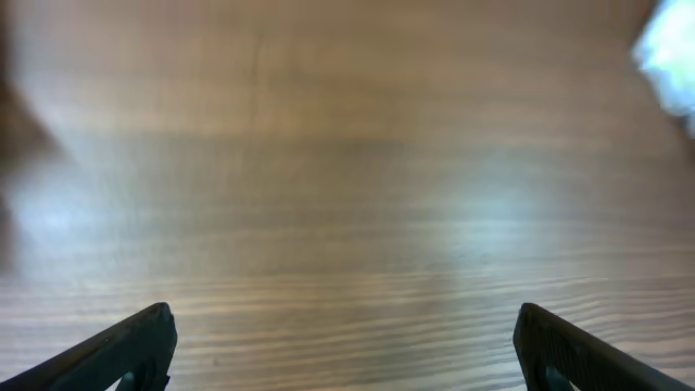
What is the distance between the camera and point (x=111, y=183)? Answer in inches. 10.8 in
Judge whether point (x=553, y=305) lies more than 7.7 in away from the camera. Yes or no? Yes
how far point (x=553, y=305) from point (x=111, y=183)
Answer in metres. 0.434 m
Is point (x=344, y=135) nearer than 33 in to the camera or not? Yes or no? Yes
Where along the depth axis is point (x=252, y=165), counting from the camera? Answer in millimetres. 307 mm
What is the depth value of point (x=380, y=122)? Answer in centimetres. 34.7 cm
